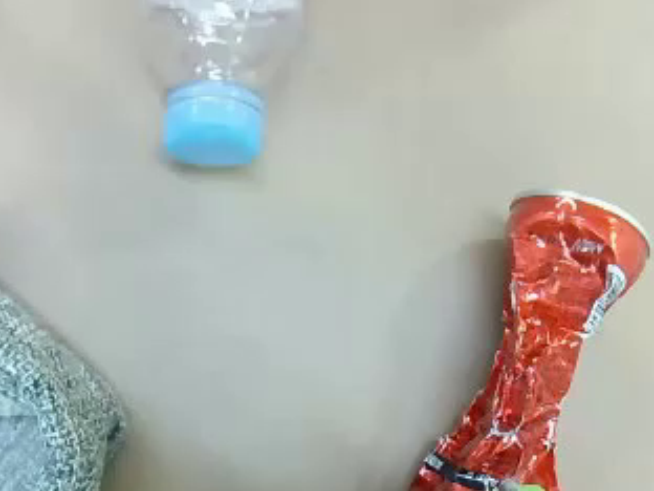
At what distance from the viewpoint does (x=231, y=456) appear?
246 mm

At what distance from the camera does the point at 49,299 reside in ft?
0.80

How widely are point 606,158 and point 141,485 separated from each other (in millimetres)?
222

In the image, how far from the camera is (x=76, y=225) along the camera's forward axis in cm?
25.1

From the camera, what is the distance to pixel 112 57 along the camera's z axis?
0.870ft

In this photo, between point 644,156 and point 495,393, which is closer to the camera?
point 495,393

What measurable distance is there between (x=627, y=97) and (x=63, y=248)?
0.784ft

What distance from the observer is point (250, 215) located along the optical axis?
0.27 metres

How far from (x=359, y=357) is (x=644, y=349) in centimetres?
12.1

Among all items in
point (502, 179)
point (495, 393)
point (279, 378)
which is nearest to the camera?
point (495, 393)

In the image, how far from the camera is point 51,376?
152 millimetres

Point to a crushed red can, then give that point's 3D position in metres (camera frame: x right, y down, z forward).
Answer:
[529,385], at (0.062, 0.042, 0.224)

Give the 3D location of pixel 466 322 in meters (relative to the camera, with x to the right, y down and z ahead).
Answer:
(0.051, 0.027, 0.274)

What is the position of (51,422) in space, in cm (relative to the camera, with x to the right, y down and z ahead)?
(-5.6, 3.6, 14.5)

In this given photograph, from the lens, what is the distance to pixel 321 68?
282 mm

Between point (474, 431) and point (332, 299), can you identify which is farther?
point (332, 299)

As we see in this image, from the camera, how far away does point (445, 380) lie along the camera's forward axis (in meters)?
0.27

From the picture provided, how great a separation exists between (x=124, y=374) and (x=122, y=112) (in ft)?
0.30
